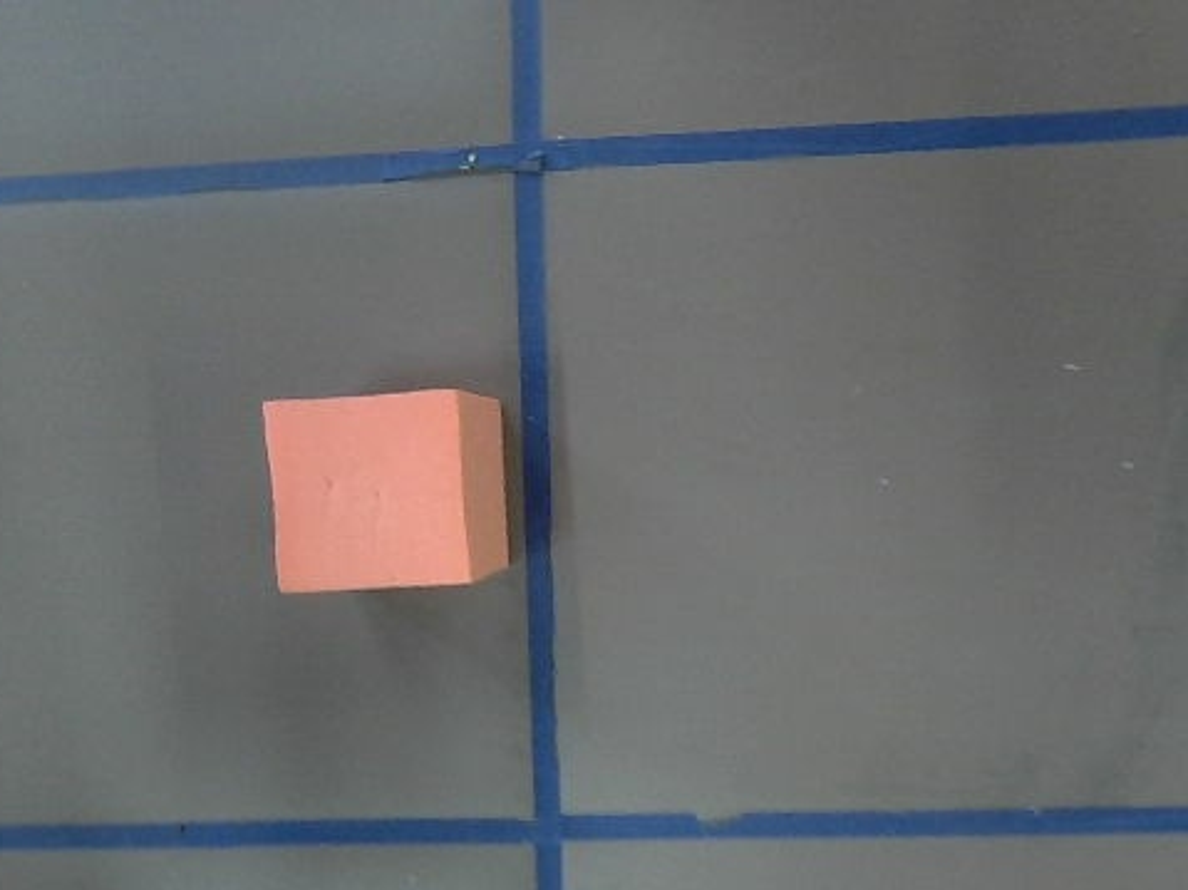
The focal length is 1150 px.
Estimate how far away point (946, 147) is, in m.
0.38
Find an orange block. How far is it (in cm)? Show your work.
Location: (385, 482)
Endpoints: (273, 496), (503, 483)
Apparent size = √((503 - 273)² + (496 - 483)²) = 230 px
True size ≈ 7.5 cm
Depth = focal length · true size / apparent size = 1150 · 7.5 / 230 = 37.5 cm
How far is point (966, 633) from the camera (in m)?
0.40
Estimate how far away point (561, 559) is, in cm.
40.7
